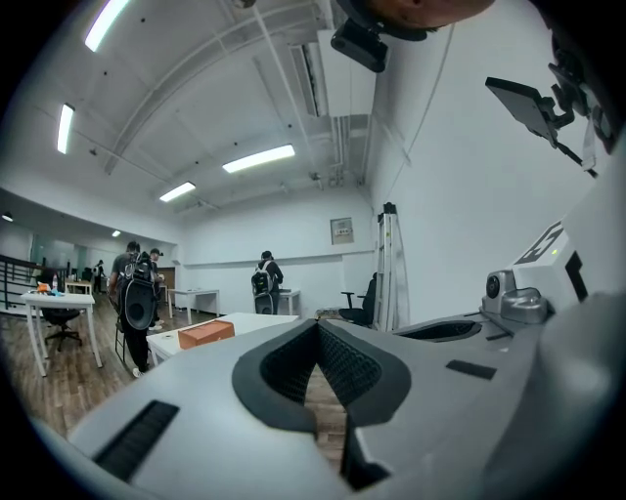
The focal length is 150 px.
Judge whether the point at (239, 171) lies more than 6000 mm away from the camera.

no

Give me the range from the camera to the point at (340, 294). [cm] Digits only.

302.4

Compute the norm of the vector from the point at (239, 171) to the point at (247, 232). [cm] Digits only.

150.1

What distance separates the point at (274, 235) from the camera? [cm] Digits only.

342.5

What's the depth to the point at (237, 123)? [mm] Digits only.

1844

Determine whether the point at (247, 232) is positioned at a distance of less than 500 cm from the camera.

yes

